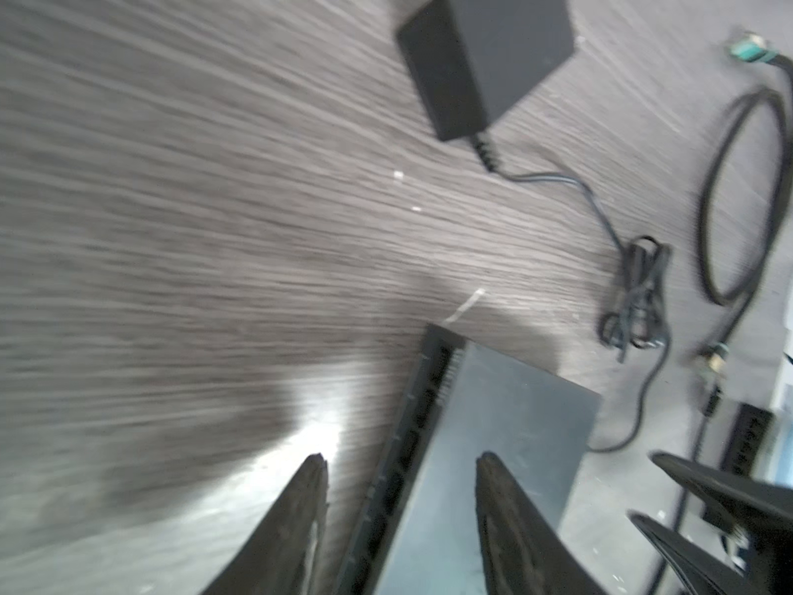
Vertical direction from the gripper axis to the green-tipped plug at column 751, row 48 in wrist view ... up
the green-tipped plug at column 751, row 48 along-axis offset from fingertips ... 21.2 cm
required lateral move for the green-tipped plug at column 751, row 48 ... right
